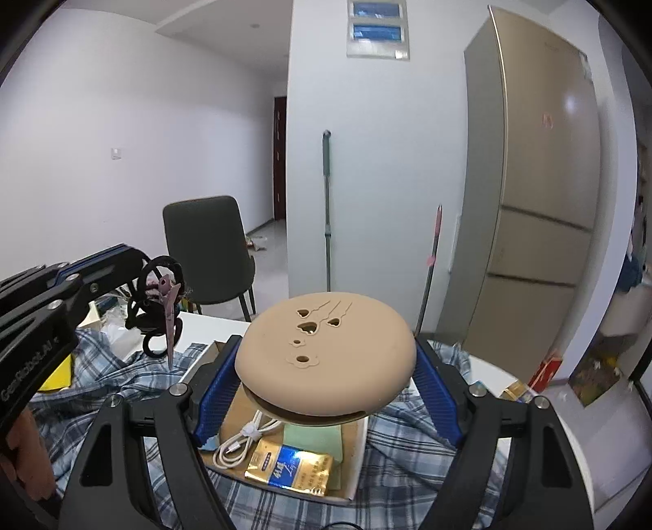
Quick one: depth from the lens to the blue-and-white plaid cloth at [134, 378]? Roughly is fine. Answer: Approximately 28 cm.
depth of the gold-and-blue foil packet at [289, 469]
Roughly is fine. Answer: Approximately 20 cm.
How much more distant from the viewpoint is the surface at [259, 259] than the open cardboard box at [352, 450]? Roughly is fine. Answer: Approximately 260 cm.
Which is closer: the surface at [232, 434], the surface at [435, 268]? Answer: The surface at [232, 434].
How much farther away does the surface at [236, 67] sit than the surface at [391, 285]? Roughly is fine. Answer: Approximately 82 cm.
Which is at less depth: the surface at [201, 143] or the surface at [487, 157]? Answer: The surface at [487, 157].
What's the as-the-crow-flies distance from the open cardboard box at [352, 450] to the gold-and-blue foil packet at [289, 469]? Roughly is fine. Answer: Approximately 8 cm.
